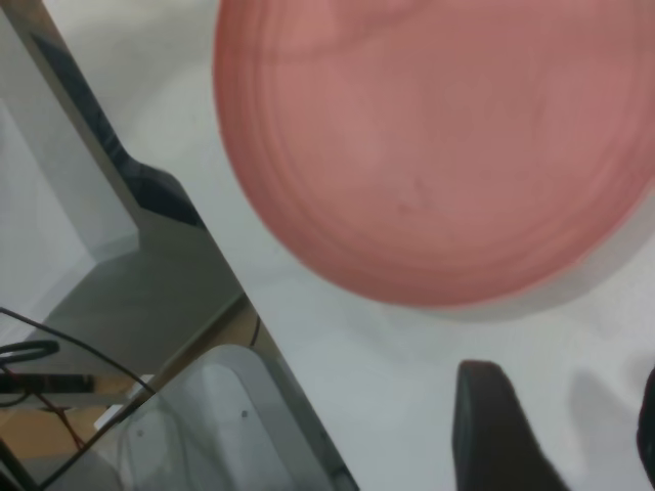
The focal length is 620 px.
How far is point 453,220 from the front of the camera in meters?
0.346

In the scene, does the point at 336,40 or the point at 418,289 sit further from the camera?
the point at 336,40

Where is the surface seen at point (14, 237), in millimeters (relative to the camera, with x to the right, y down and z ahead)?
(-526, -22, 1077)

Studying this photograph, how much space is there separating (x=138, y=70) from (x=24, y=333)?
25.33 inches

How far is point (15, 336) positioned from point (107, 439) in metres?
0.284

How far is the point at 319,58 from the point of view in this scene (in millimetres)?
394

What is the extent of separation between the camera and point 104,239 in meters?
1.011

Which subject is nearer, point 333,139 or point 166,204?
point 333,139

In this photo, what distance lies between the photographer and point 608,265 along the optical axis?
1.035 feet

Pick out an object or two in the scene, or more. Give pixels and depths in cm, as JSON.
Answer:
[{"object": "pink plate", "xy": [440, 143], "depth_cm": 35.8}]

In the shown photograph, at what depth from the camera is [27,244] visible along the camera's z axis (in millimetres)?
1061

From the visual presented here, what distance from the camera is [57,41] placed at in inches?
58.57

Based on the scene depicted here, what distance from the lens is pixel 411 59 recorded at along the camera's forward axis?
1.226ft

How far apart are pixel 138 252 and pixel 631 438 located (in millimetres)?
865

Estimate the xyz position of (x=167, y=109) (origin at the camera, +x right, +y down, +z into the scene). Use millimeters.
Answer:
(-115, -105, 466)

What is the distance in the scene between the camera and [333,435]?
36.0 cm

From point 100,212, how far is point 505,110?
83.7 centimetres

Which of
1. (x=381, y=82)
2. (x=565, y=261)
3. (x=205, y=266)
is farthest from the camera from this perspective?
(x=205, y=266)
